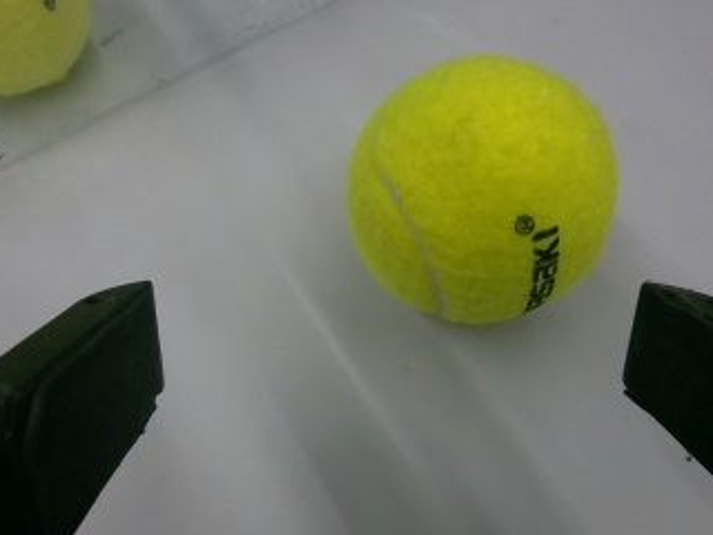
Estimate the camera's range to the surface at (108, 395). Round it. 6 cm.
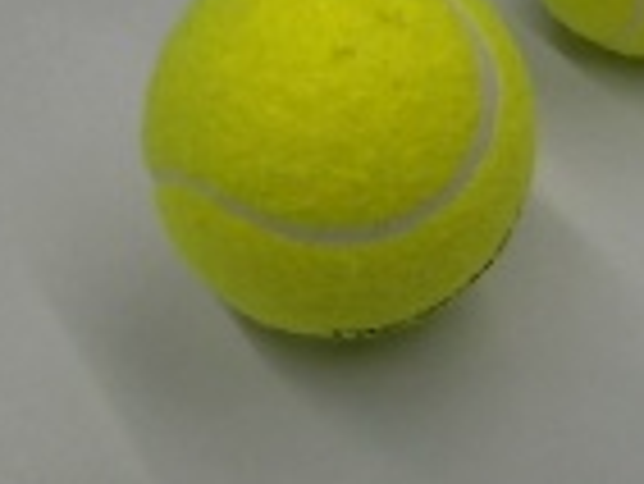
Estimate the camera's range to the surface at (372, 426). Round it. 17 cm.
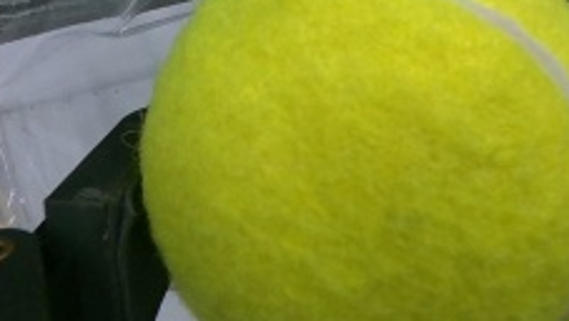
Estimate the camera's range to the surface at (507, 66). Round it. 5 cm.
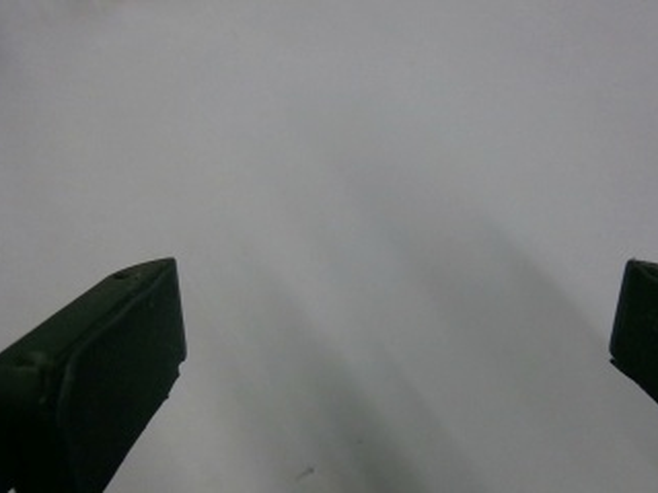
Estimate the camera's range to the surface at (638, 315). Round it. 8 cm.
